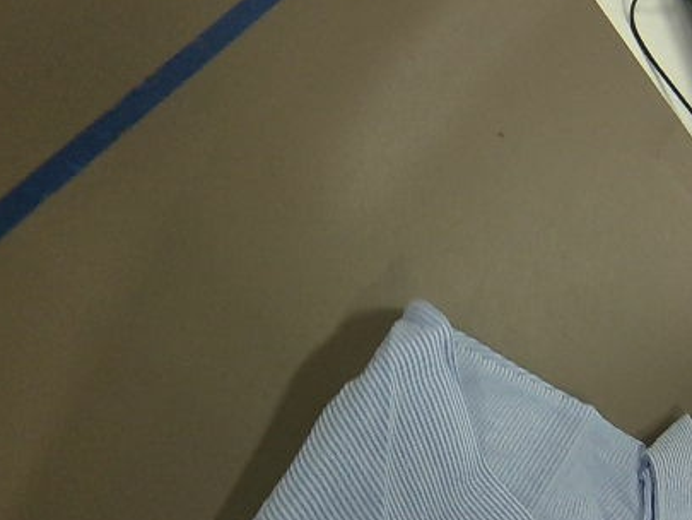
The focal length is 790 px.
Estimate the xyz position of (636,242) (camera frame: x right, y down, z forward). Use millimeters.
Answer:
(155, -10, 415)

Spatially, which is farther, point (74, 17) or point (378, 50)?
point (378, 50)

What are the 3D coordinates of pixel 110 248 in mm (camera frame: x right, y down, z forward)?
(-84, -4, 297)

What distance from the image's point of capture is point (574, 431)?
367mm

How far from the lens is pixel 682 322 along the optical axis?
0.418 m

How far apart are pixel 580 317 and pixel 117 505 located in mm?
231

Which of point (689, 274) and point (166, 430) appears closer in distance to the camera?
point (166, 430)

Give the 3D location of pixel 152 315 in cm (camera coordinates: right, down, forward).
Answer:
(-7.0, 2.1, 29.8)

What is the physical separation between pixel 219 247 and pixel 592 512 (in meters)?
0.211

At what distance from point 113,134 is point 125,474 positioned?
12.4 cm

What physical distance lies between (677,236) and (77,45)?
31.4cm

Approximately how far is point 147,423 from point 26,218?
0.270 feet

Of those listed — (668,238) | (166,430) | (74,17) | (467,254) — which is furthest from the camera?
(668,238)

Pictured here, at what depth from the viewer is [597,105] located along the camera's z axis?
0.424 metres

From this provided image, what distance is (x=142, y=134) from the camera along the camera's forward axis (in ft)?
1.025

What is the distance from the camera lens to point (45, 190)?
292 mm

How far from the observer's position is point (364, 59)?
0.364m

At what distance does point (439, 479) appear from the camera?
32.8 centimetres

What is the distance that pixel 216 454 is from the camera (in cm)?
29.5

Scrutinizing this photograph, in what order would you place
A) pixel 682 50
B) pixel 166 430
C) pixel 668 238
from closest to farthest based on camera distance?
1. pixel 166 430
2. pixel 668 238
3. pixel 682 50

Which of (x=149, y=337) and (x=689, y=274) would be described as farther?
(x=689, y=274)

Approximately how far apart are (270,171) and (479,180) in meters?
0.104

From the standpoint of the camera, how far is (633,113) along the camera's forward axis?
1.431 feet
